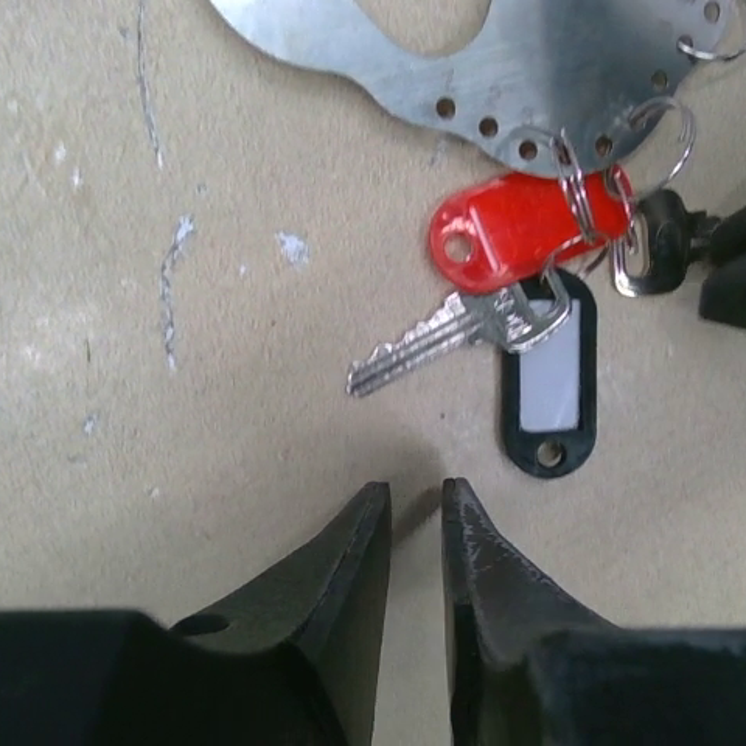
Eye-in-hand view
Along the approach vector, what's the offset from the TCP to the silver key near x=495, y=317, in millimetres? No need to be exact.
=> 29
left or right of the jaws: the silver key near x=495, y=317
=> right
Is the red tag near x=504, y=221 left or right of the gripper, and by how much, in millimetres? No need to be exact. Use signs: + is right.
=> +19
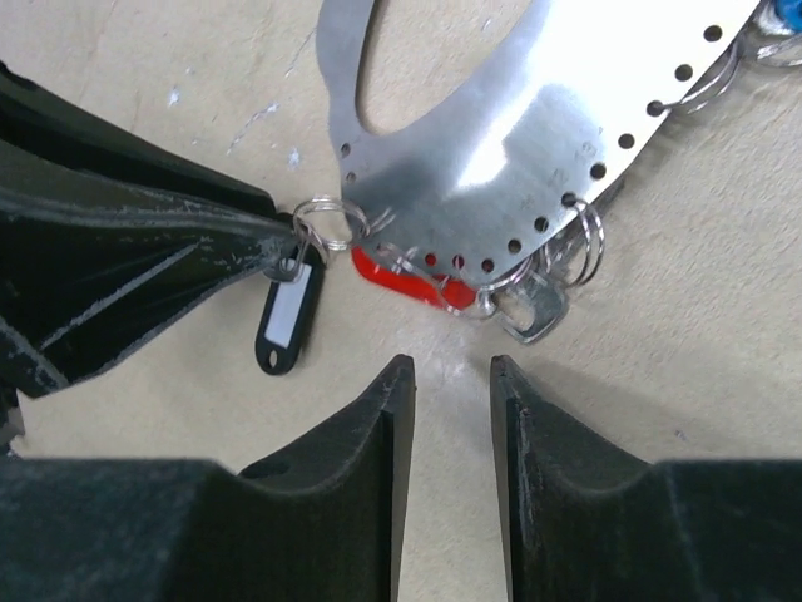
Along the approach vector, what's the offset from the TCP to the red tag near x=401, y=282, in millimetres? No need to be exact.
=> 32
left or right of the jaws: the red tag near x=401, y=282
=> left
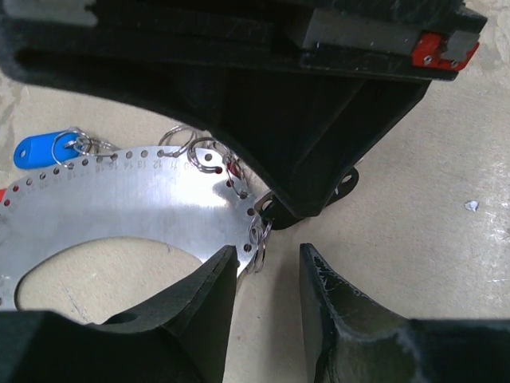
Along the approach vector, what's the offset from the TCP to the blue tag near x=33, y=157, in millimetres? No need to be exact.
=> 71
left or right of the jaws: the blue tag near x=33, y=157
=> left
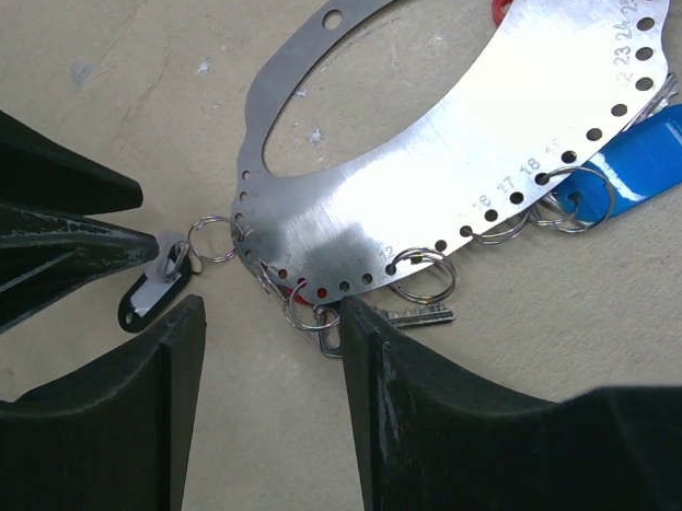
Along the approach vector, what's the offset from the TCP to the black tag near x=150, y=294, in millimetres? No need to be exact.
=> 45
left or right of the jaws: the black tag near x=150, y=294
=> left
